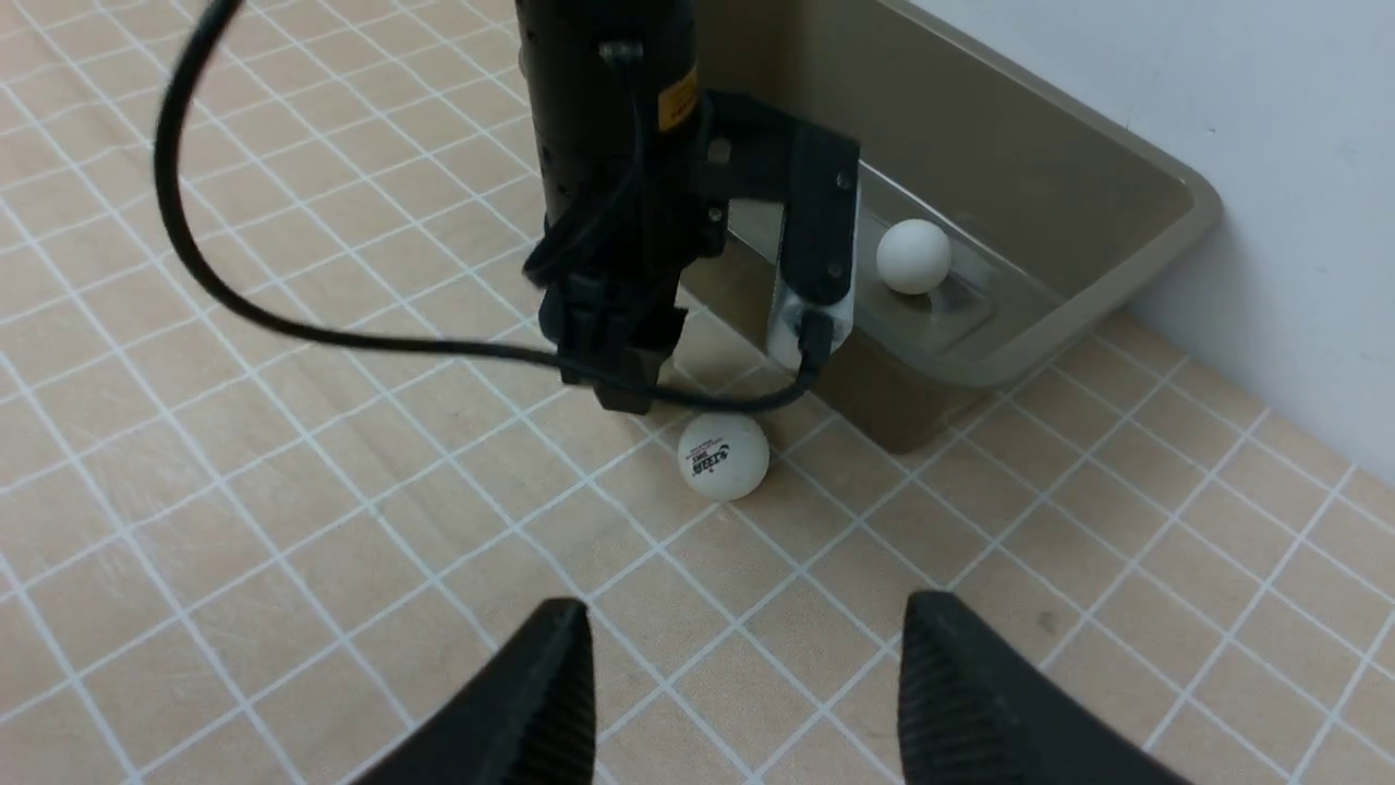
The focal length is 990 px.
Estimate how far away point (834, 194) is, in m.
0.339
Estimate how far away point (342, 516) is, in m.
0.421
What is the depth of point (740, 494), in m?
0.432
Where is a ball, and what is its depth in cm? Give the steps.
Position in the image: (724, 448)
Edge pixels: (679, 457), (768, 457)
Span in the image = 768 - 679 = 89 px
True span ≈ 3.9 cm
Distance from the camera = focal length * true span / span in the image = 990 * 3.9 / 89 = 43.4 cm
